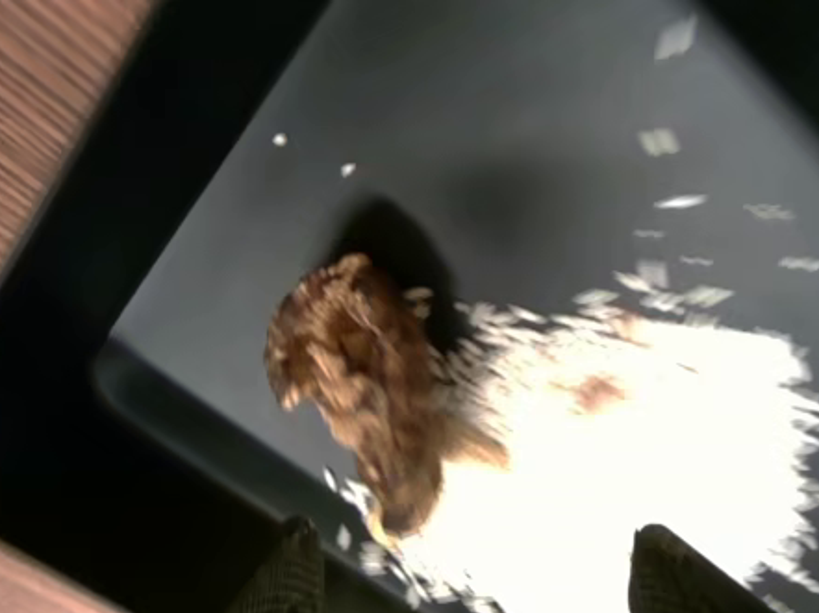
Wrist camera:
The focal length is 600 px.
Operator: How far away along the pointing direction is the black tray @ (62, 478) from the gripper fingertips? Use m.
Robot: 0.044 meters.
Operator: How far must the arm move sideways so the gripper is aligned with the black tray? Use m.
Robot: 0.100 meters to the left.
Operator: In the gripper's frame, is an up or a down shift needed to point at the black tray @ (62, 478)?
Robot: Down.
